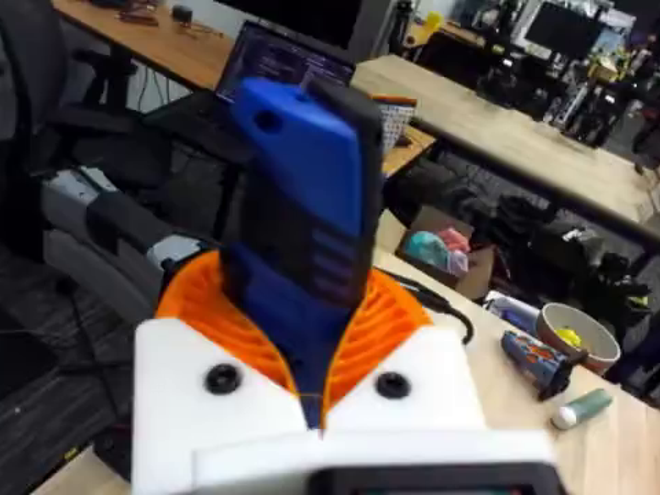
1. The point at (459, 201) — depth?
Around 2.86 metres.
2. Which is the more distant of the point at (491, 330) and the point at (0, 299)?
It would be the point at (0, 299).
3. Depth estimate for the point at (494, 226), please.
That's 2.75 metres.
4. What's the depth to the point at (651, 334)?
It's 2.13 metres away.
